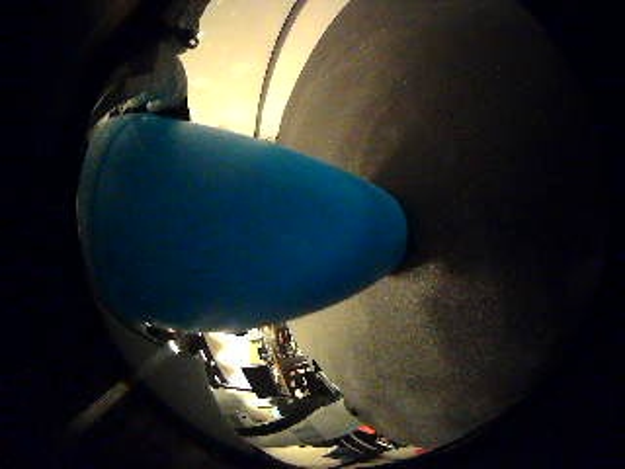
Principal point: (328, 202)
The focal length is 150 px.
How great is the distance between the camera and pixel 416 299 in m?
0.06

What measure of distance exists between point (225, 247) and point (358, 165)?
113 mm

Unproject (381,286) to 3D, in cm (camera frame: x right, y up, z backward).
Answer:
(2.8, -5.8, -8.5)

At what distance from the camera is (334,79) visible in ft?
0.61

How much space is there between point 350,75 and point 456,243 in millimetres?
205

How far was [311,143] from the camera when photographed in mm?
223

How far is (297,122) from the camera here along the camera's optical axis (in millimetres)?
342

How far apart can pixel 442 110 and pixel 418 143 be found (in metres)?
0.02

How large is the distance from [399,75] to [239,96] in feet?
3.04

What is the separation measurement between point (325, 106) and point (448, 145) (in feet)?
0.65

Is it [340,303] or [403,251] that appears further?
[340,303]

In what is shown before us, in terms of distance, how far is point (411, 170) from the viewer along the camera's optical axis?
0.08m

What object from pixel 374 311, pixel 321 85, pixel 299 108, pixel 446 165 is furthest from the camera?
pixel 299 108

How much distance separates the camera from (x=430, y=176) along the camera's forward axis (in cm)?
6.8

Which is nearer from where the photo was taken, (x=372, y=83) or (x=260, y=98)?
(x=372, y=83)

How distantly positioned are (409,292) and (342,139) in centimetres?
14.2

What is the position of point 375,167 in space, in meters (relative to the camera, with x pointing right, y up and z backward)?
(0.026, 0.023, -0.102)

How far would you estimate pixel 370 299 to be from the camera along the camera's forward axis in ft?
0.30

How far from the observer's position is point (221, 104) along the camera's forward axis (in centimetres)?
59.7

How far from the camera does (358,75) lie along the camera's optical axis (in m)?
0.13

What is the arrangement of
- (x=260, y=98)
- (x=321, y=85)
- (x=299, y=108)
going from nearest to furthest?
(x=321, y=85) < (x=299, y=108) < (x=260, y=98)

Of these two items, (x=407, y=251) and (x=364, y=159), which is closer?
(x=407, y=251)

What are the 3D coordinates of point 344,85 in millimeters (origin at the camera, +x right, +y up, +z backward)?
(6, 147, -156)
